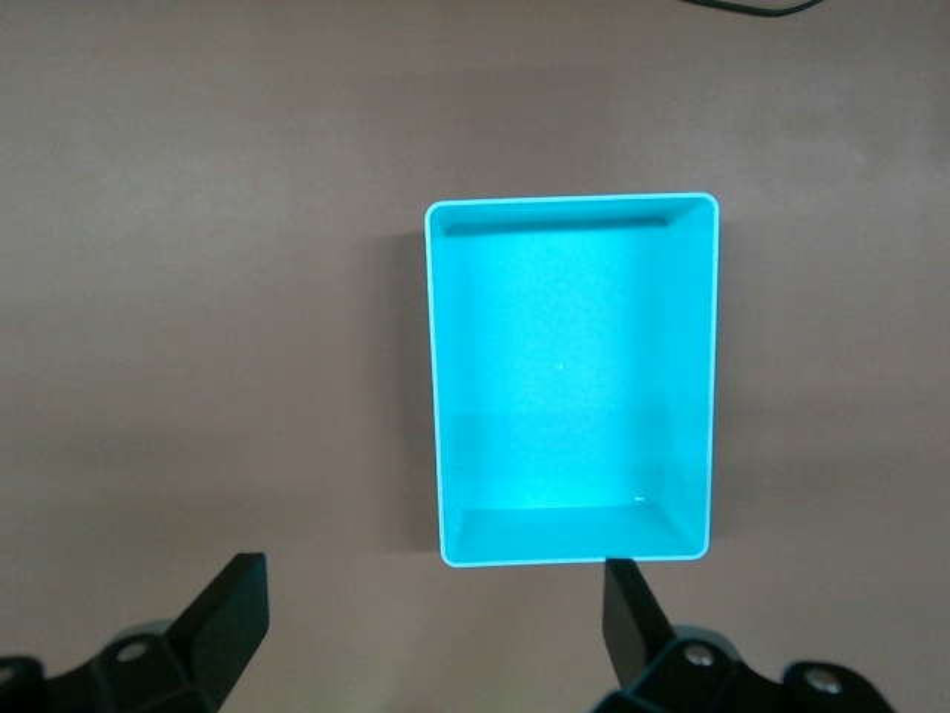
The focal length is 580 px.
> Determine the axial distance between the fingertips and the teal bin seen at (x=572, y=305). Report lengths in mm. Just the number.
416
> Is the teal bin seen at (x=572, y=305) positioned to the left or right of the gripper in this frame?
right
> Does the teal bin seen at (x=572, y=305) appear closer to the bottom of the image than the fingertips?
no
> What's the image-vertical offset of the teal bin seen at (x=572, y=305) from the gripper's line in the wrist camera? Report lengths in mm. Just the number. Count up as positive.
+65
